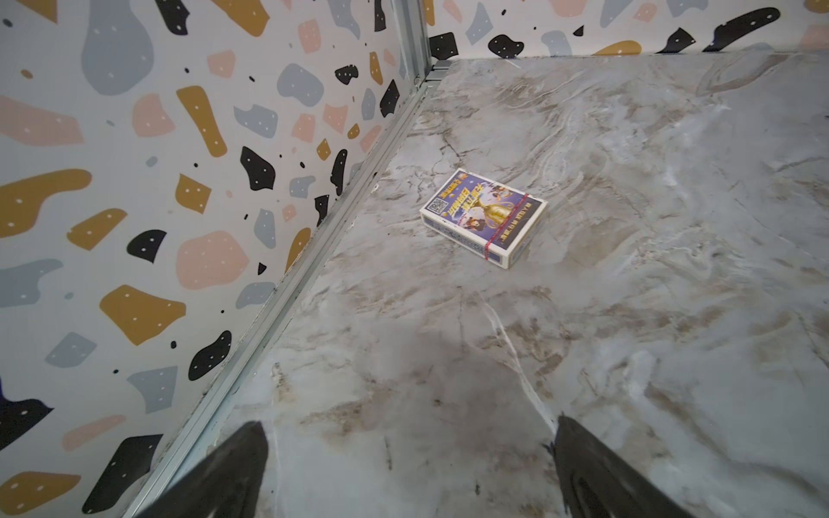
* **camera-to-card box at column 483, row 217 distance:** 0.236 m
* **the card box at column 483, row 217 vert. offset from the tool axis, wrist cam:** up: 0.016 m
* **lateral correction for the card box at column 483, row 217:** right: 0.061 m
